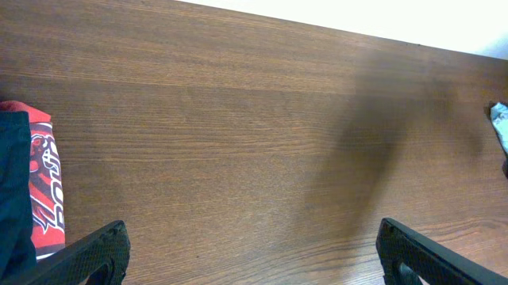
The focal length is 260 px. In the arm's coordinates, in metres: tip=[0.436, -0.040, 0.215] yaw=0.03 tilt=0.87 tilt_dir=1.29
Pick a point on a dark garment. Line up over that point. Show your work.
Dark garment: pixel (17, 245)
Where the gripper would land: (185, 236)
Offset right in the picture ≈ -0.127 m
Offset up in the picture ≈ -0.008 m
Picture right, in the arm's axes = (cos(yaw), sin(yaw)) = (cos(0.03), sin(0.03)) = (1.000, 0.030)
Picture up, in the arm's axes = (-sin(yaw), cos(yaw)) = (-0.030, 1.000)
Move = offset right · picture right + offset up · picture up = -0.127 · (1.000, 0.030) + (-0.008) · (-0.030, 1.000) = (-0.127, -0.012) m
New position = tip + move = (0.436, -0.040) + (-0.127, -0.012) = (0.309, -0.052) m
Length of the move = √((-0.127)² + (-0.012)²) = 0.128 m
Lined up before moving (within 0.02 m)? 0.128 ≥ 0.02, so no
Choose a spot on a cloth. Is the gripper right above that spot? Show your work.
Cloth: pixel (44, 184)
Where the gripper would land: (185, 236)
Offset right in the picture ≈ -0.134 m
Offset up in the picture ≈ 0.043 m
Picture right, in the arm's axes = (cos(yaw), sin(yaw)) = (cos(0.03), sin(0.03)) = (1.000, 0.030)
Picture up, in the arm's axes = (-sin(yaw), cos(yaw)) = (-0.030, 1.000)
Move = offset right · picture right + offset up · picture up = -0.134 · (1.000, 0.030) + 0.043 · (-0.030, 1.000) = (-0.135, 0.039) m
New position = tip + move = (0.436, -0.040) + (-0.135, 0.039) = (0.301, -0.001) m
Length of the move = √((-0.135)² + 0.039²) = 0.141 m
Lined up (within 0.02 m)? 0.141 ≥ 0.02, so no
